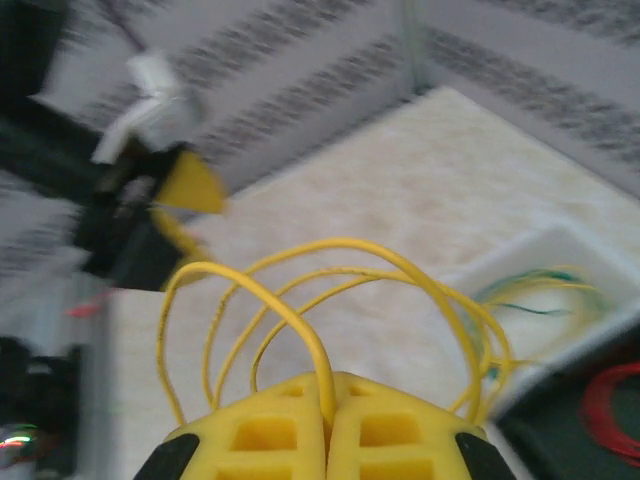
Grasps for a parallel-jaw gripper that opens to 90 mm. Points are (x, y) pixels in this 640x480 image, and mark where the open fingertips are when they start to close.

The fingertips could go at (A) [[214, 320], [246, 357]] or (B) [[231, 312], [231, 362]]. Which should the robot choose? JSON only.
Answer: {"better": "A", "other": "finger_hits_object"}

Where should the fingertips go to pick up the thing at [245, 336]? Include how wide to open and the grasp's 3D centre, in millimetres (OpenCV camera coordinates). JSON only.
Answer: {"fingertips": [[201, 351], [243, 364]], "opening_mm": 73, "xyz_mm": [-129, 150, 516]}

